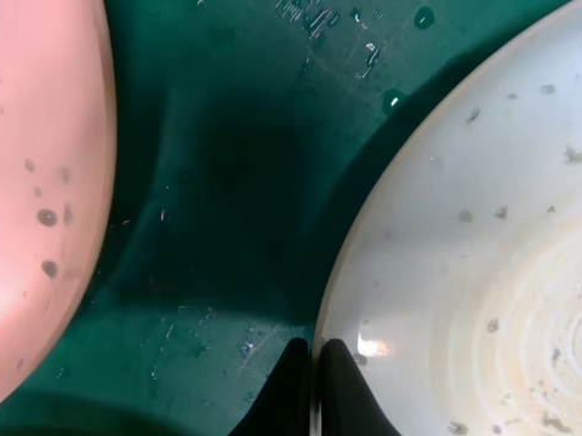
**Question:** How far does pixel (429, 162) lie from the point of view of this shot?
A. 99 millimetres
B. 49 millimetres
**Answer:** A.

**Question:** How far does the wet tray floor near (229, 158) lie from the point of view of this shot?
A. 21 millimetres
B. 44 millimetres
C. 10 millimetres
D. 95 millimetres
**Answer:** D.

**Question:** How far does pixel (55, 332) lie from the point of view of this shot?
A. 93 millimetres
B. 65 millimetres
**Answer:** A.

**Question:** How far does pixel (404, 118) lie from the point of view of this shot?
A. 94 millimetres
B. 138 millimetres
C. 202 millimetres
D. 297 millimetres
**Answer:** A.

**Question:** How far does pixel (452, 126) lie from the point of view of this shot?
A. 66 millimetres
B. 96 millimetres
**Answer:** B.

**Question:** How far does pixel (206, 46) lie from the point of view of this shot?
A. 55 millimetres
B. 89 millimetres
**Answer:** B.

